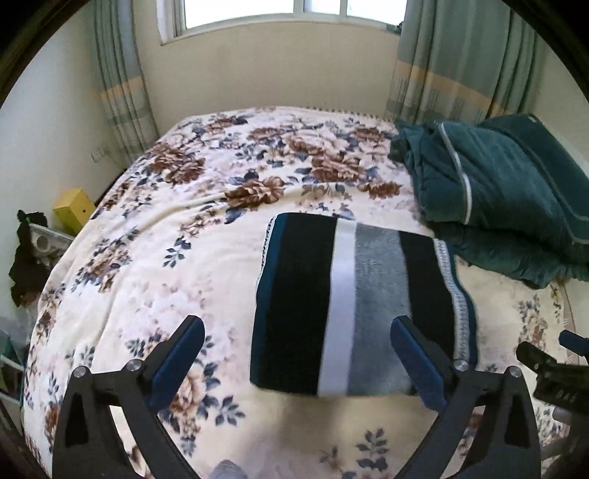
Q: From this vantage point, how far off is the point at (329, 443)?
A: Approx. 24.6cm.
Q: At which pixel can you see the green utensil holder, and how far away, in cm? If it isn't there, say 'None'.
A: None
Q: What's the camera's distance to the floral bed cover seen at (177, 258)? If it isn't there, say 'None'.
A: Approx. 42.2cm.
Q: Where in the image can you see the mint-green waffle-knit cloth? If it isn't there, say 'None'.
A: None
